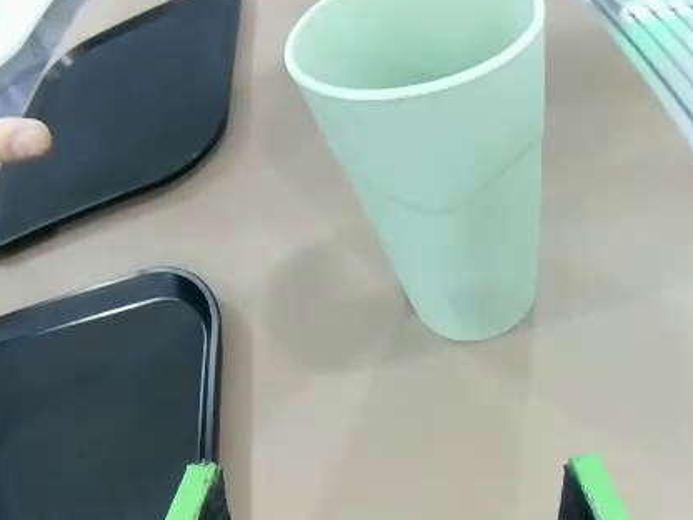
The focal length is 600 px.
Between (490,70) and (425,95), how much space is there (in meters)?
0.020

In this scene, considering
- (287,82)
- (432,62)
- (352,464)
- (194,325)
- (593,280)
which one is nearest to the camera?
(432,62)

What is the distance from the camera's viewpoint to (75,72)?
2.108 feet

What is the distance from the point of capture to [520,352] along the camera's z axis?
277mm

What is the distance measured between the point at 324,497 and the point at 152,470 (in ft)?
0.318

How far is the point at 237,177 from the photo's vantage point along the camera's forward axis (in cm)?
42.1

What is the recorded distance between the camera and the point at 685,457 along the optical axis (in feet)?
0.726

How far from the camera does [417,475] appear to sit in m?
0.255

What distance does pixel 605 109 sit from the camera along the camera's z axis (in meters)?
0.364

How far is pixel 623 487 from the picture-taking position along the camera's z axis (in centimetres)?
22.3

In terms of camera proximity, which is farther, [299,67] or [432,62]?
[432,62]

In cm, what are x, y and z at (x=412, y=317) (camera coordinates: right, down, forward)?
(3.4, 2.9, 30.7)

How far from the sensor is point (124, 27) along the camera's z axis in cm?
66.1

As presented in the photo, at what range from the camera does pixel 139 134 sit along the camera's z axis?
49.7cm

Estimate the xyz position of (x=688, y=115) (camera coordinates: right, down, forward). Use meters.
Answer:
(0.338, -0.151, 0.524)

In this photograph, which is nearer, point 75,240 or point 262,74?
point 75,240

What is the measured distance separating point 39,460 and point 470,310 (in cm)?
26.6

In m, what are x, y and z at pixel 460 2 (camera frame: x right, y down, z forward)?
(0.041, -0.098, 0.212)

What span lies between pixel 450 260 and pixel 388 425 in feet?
0.295

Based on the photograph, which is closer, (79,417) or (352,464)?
(352,464)

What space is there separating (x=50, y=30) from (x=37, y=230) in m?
0.828

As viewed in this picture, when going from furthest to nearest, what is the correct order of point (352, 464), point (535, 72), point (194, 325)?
point (194, 325) > point (352, 464) > point (535, 72)

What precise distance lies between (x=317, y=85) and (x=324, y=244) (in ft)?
0.604
